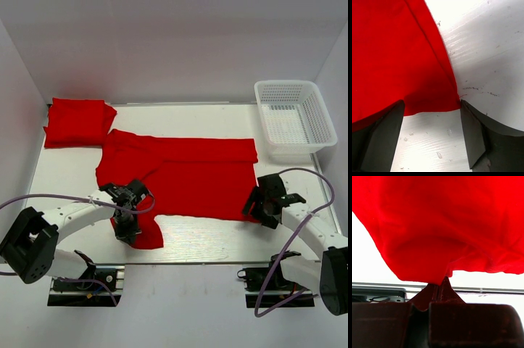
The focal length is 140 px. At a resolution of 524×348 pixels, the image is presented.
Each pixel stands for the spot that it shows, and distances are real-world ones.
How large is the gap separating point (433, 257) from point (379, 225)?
53 mm

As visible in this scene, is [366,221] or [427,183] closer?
[427,183]

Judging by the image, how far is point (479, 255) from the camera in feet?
0.460

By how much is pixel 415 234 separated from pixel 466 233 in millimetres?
44

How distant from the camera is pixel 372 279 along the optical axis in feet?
0.630

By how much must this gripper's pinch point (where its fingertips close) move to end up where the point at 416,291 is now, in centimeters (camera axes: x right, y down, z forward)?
(-3.6, 2.6, 6.7)

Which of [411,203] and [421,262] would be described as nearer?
[411,203]

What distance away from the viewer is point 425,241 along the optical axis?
0.419 ft

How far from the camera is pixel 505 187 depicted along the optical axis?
9.3 cm

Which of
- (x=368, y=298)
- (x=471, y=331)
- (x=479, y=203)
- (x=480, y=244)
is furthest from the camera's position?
(x=368, y=298)

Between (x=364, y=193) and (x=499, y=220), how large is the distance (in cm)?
10.3

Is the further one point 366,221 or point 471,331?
point 366,221

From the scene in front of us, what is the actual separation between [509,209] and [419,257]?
0.280 feet

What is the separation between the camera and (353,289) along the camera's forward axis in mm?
211

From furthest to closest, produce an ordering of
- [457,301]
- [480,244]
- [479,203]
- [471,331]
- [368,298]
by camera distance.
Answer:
[368,298], [480,244], [479,203], [457,301], [471,331]

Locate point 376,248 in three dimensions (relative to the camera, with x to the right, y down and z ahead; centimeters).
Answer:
(-6.1, -1.3, 14.5)

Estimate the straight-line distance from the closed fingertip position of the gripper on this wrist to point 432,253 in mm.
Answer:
34

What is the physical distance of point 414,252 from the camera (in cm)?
13.2

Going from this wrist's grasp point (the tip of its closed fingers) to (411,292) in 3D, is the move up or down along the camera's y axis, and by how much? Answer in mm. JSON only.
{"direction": "down", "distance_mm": 29}

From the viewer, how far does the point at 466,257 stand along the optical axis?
143 millimetres

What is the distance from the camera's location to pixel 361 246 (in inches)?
5.62

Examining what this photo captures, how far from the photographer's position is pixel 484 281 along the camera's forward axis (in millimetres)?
191

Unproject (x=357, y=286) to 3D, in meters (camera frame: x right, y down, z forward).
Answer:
(-0.116, 0.036, 0.208)

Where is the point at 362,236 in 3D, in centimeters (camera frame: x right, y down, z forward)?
(-6.9, -2.4, 13.2)

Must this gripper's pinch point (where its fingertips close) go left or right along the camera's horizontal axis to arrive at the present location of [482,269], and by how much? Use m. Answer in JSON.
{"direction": "right", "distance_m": 0.047}

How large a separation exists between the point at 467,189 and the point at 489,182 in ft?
0.050

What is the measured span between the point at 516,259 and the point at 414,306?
12.8 cm
